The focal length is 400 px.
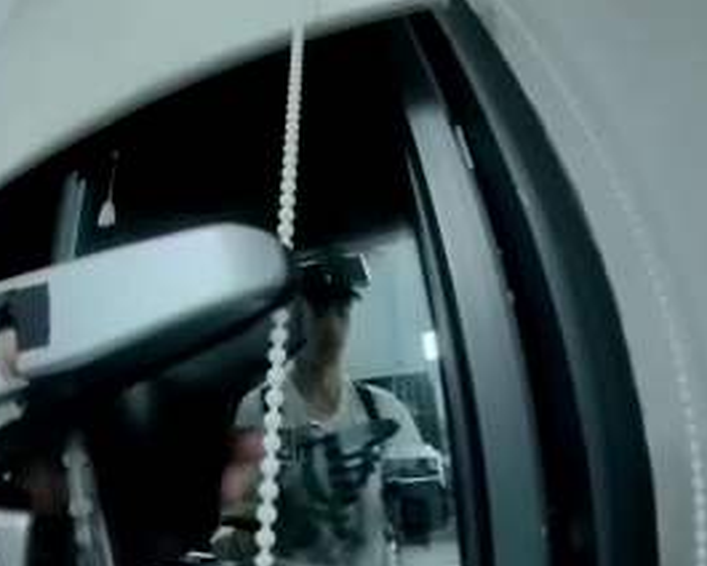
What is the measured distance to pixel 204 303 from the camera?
0.09 meters

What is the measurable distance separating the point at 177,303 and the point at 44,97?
1.828 ft

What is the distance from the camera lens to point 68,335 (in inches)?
3.26

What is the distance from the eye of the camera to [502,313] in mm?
260

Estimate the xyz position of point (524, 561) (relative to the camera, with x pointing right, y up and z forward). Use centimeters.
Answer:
(10.5, -15.3, 19.5)

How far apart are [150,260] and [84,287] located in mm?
19

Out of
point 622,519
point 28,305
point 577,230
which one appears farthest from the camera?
point 577,230

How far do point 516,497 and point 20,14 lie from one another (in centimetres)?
116.2

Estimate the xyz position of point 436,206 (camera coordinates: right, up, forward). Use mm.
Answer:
(60, 55, 300)

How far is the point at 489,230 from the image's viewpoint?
289mm

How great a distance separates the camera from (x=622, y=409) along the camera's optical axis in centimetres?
19.1

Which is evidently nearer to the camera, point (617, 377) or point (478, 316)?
point (617, 377)

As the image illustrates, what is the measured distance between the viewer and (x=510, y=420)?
232 mm

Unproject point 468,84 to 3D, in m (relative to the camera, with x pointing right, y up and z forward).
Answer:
(0.090, 0.151, 0.304)

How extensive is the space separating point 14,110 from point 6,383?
0.60m

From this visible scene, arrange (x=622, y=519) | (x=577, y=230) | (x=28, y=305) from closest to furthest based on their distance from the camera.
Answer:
(x=28, y=305)
(x=622, y=519)
(x=577, y=230)

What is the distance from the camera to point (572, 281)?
224mm

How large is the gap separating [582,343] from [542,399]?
0.05 meters

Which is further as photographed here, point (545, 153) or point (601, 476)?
point (545, 153)

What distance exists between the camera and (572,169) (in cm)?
24.4

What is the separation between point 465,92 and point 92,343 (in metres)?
0.32

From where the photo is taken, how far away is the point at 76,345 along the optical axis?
8.2 cm

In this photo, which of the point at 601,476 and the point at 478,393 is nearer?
the point at 601,476
